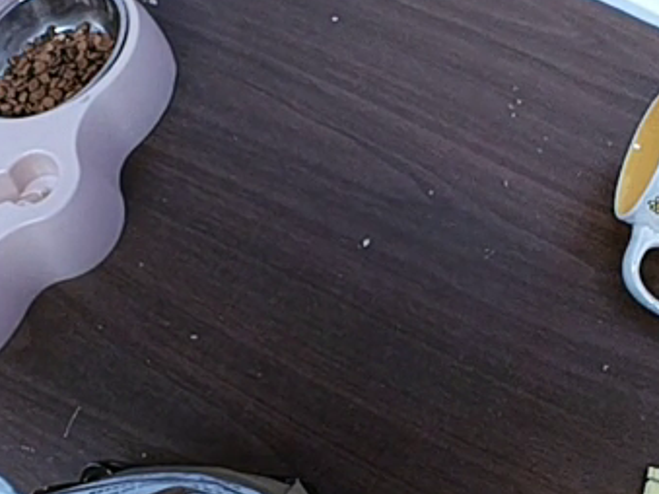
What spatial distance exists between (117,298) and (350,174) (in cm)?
15.9

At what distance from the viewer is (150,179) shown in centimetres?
39.8

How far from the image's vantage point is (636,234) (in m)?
0.36

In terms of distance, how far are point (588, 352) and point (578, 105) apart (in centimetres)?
17.8

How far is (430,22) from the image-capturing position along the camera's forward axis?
1.517ft

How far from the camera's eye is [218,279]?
372 mm

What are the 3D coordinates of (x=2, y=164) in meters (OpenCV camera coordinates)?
(-0.185, -0.048, 0.342)

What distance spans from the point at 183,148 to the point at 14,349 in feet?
0.53

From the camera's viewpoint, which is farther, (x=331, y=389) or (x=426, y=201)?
(x=426, y=201)

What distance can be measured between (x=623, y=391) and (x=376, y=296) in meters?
0.16

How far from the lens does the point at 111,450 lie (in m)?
0.33

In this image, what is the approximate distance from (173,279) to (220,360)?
0.06 m

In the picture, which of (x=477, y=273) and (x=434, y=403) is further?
(x=477, y=273)

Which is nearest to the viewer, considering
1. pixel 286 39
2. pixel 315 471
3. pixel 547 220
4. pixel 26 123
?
pixel 315 471

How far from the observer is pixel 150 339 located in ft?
1.17

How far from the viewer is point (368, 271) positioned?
0.38 metres

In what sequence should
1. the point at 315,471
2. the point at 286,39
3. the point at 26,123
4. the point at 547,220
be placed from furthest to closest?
the point at 286,39, the point at 547,220, the point at 26,123, the point at 315,471

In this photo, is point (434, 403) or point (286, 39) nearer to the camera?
point (434, 403)

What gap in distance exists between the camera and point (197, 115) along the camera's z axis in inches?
16.54

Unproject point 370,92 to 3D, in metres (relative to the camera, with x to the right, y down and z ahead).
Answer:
(0.028, -0.103, 0.433)

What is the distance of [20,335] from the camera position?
353 millimetres

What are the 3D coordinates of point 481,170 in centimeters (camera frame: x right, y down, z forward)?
(9.6, -4.8, 41.0)

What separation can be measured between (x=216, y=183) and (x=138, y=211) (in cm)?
5.0
